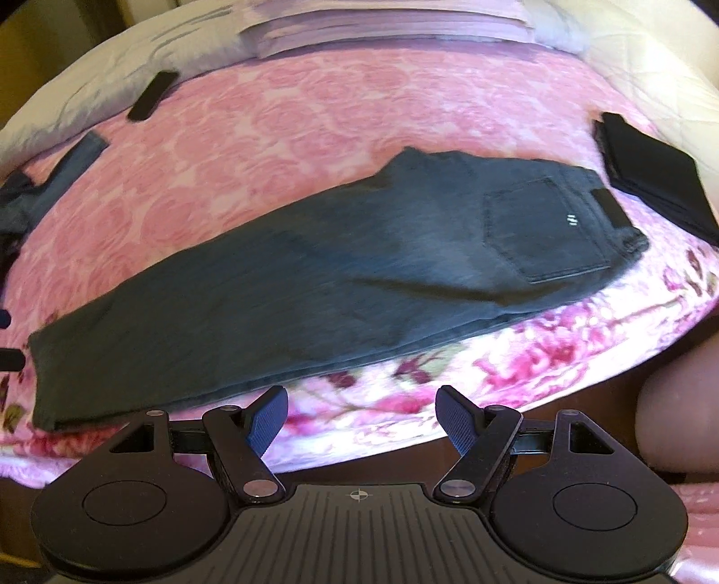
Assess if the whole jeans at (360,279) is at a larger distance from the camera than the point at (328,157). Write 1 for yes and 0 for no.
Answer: 0
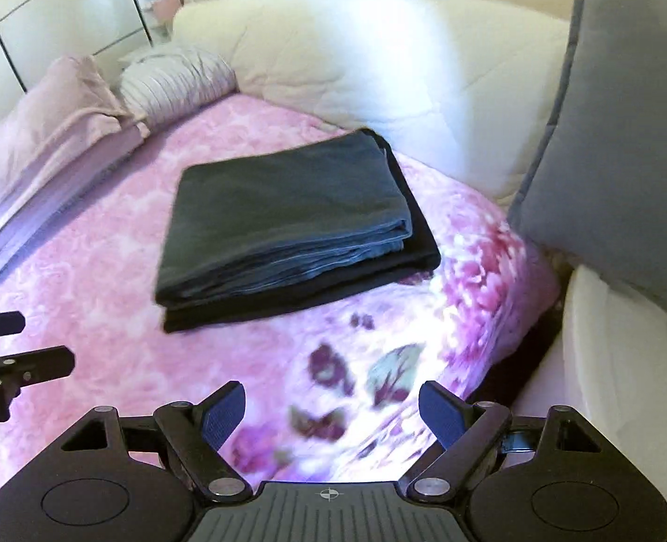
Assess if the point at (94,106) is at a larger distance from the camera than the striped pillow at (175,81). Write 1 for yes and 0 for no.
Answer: 0
